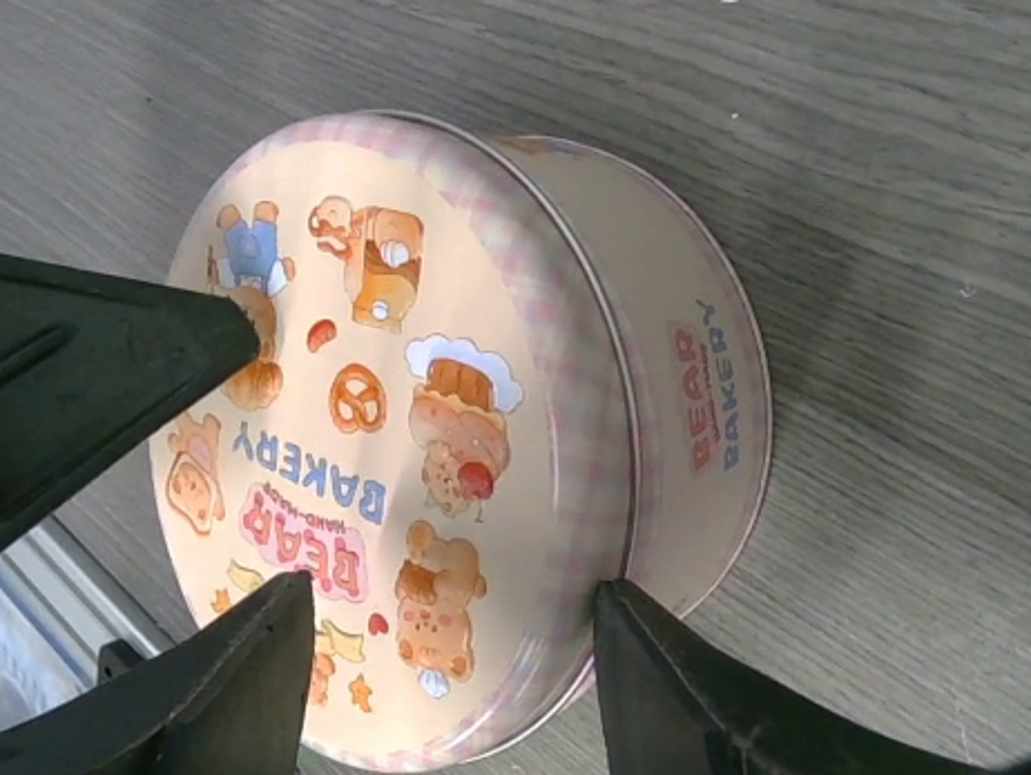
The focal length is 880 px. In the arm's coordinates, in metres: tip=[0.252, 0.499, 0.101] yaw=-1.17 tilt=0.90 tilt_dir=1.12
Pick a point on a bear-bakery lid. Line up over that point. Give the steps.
Bear-bakery lid: pixel (418, 447)
Where the gripper would land: (470, 587)
Gap right in the image ≈ -0.013 m
Gap up in the image ≈ 0.023 m
Image right, in the arm's axes = (cos(yaw), sin(yaw)) = (cos(-1.17), sin(-1.17)) = (0.390, -0.921)
Image up, in the arm's axes = (-sin(yaw), cos(yaw)) = (0.921, 0.390)
Move = gap right * image right + gap up * image up = -0.013 * (0.390, -0.921) + 0.023 * (0.921, 0.390) = (0.016, 0.021) m
Goal = tip + move = (0.252, 0.499) + (0.016, 0.021) = (0.268, 0.520) m
Length of the move = sqrt(0.016^2 + 0.021^2) = 0.026 m
Lined up before the move (within 0.02 m)? 0.026 >= 0.02, so no
